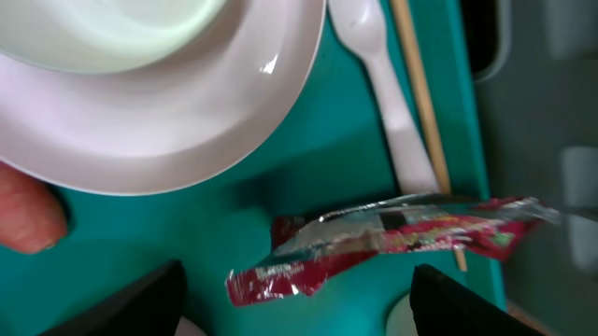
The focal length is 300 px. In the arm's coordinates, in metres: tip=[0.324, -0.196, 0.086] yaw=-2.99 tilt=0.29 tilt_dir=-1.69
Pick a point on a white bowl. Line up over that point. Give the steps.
White bowl: at (79, 36)
Where the gripper would land: (286, 203)
Error right in the picture ≈ -0.100 m
Error up in the picture ≈ 0.086 m
Picture right, in the arm's axes = (cos(yaw), sin(yaw)) = (cos(-2.99), sin(-2.99)) = (-0.989, -0.151)
Picture up, in the arm's axes = (-sin(yaw), cos(yaw)) = (0.151, -0.989)
Move = error right × picture right + error up × picture up = -0.100 × (-0.989, -0.151) + 0.086 × (0.151, -0.989) = (0.112, -0.070) m
Target = tip + move = (0.324, -0.196) + (0.112, -0.070) = (0.436, -0.266) m
Distance to move = √(0.112² + (-0.070)²) = 0.132 m
Lined up before the move (within 0.02 m)? 0.132 ≥ 0.02, so no
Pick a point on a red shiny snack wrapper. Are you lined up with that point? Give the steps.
Red shiny snack wrapper: at (322, 244)
Where the gripper would land: (286, 203)
Error right in the picture ≈ 0.013 m
Error up in the picture ≈ -0.005 m
Picture right, in the arm's axes = (cos(yaw), sin(yaw)) = (cos(-2.99), sin(-2.99)) = (-0.989, -0.151)
Picture up, in the arm's axes = (-sin(yaw), cos(yaw)) = (0.151, -0.989)
Move = error right × picture right + error up × picture up = 0.013 × (-0.989, -0.151) + (-0.005) × (0.151, -0.989) = (-0.014, 0.003) m
Target = tip + move = (0.324, -0.196) + (-0.014, 0.003) = (0.310, -0.193) m
Distance to move = √((-0.014)² + 0.003²) = 0.014 m
Lined up (within 0.02 m)? 0.014 < 0.02, so yes
